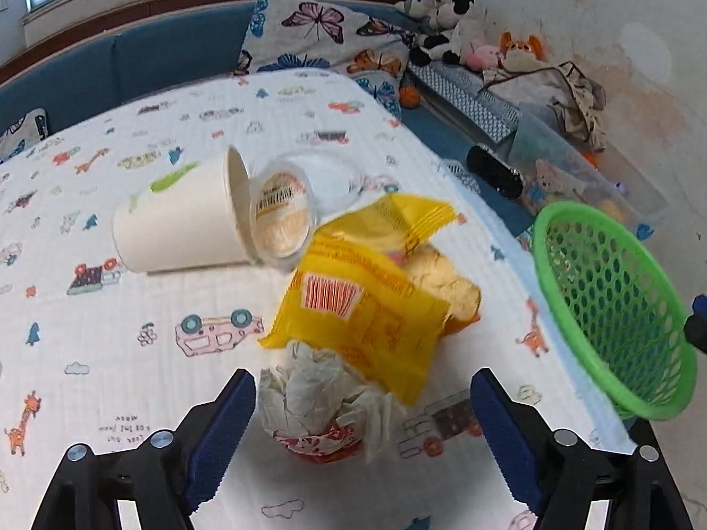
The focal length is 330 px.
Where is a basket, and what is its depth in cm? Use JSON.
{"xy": [620, 315], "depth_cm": 35.4}
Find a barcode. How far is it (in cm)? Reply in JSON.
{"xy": [324, 293], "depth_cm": 16.7}
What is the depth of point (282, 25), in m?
0.766
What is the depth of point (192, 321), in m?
0.178
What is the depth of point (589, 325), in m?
0.403
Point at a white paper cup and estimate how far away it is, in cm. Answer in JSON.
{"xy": [191, 216], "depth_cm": 15.4}
